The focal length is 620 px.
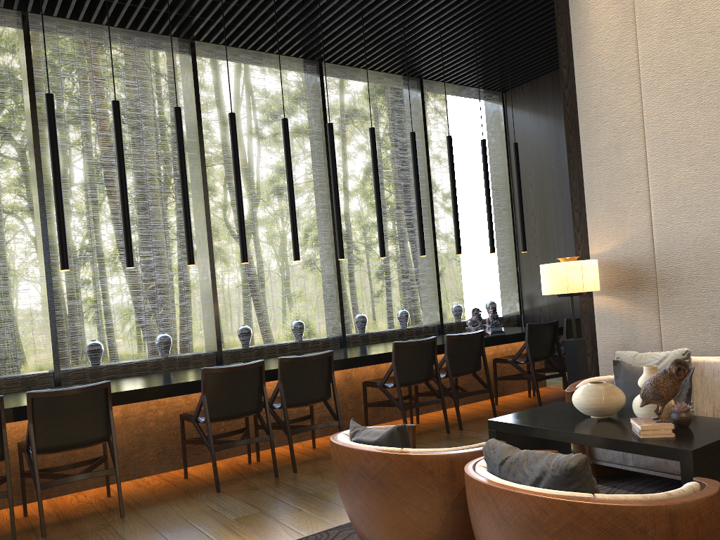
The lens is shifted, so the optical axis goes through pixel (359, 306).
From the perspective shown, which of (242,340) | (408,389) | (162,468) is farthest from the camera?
(242,340)

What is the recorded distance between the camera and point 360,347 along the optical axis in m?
6.40

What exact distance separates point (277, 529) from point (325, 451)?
1.69m

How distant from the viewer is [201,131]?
6280 mm

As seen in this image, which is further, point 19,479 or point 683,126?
point 19,479

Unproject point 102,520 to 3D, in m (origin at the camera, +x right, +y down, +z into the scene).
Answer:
(-1.55, 1.28, 3.73)

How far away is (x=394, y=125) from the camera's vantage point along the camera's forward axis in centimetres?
2424

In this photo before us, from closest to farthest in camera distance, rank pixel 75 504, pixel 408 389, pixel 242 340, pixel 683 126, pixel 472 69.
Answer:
pixel 683 126, pixel 75 504, pixel 408 389, pixel 242 340, pixel 472 69

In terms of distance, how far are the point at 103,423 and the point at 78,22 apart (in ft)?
12.8

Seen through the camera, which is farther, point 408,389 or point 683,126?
point 408,389

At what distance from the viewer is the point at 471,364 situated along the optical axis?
5587 mm

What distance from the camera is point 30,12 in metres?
5.43

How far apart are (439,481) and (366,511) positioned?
34 cm

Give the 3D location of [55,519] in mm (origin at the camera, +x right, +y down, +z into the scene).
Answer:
(-1867, 1308, 3821)

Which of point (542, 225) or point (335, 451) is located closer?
point (335, 451)

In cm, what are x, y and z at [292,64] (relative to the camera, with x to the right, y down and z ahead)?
(-76, -276, 708)

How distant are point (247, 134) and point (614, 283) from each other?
4.13m

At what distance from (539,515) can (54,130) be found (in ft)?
13.9

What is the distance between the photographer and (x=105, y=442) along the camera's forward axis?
4.20 m

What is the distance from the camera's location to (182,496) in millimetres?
4084

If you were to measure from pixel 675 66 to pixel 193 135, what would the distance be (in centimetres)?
440

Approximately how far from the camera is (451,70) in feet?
25.4

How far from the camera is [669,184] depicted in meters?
3.89
